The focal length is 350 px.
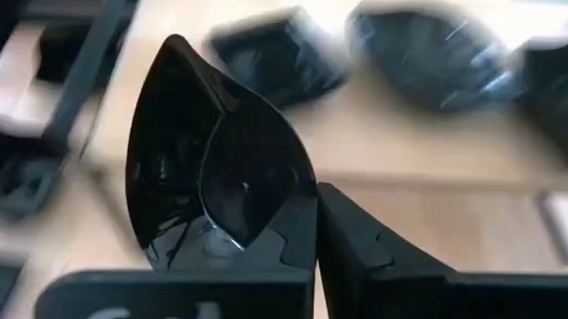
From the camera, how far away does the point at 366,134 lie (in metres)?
0.21

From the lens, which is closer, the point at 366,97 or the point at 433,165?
the point at 433,165

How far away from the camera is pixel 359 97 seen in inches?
8.97

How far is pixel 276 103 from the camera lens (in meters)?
0.19

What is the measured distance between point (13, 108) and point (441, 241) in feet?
1.47

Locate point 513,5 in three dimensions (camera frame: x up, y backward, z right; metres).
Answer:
(0.137, -0.313, 0.205)

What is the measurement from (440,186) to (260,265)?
0.17m

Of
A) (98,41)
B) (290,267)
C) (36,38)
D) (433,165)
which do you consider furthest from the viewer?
(36,38)

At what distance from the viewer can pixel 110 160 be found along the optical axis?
18.4cm

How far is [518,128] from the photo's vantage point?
0.756 ft

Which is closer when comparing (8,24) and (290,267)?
(290,267)

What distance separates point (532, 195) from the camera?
216 mm

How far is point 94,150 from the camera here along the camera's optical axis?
0.18m

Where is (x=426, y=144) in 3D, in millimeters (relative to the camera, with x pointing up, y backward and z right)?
(9, -214, 86)

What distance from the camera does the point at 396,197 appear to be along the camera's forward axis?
1.162ft

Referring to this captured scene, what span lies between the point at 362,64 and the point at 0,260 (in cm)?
31.5

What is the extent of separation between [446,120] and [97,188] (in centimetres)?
21.5

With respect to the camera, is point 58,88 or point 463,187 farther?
point 58,88

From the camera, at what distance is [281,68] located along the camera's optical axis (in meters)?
0.21

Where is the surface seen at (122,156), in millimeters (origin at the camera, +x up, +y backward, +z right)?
(2, -186, -86)

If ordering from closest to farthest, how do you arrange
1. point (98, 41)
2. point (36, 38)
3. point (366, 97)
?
point (98, 41)
point (366, 97)
point (36, 38)

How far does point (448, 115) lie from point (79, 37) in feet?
1.27

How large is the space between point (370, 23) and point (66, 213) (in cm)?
29.3
